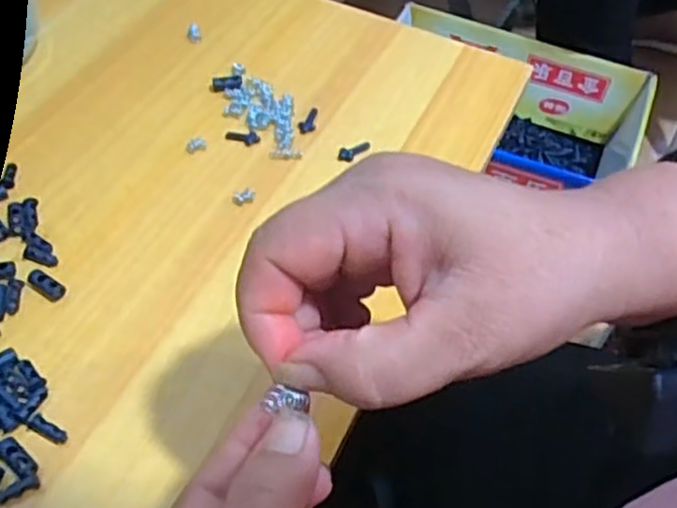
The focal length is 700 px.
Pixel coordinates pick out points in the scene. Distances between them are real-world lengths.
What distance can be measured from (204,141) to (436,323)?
247 millimetres

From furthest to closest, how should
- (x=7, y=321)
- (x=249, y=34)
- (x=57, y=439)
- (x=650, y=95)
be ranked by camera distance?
1. (x=650, y=95)
2. (x=249, y=34)
3. (x=7, y=321)
4. (x=57, y=439)

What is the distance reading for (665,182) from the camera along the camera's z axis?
222 mm

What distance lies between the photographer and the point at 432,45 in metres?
0.47

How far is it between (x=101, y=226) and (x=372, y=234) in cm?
21.2

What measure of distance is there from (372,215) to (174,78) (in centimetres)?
28.3

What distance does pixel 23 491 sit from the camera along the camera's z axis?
276mm

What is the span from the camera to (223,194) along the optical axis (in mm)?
380

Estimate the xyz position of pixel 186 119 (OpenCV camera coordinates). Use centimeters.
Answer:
(-9.0, -7.9, 41.6)

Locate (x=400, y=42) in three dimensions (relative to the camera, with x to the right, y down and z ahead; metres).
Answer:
(0.041, -0.142, 0.472)

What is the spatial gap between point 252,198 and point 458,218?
0.20 m

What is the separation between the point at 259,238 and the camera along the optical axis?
207mm

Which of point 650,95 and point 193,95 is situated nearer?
point 193,95

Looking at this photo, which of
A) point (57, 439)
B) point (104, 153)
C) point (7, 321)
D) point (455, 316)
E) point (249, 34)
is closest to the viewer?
point (455, 316)

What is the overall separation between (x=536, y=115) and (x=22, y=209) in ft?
2.96

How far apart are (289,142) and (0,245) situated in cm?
16.1

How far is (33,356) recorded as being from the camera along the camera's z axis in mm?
313

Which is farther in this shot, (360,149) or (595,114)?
(595,114)

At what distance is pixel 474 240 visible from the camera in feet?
0.64

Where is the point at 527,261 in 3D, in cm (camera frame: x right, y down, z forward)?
(5.2, 0.2, 19.4)

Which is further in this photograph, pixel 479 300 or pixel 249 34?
pixel 249 34

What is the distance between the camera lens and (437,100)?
444mm

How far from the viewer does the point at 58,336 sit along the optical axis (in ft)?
1.05
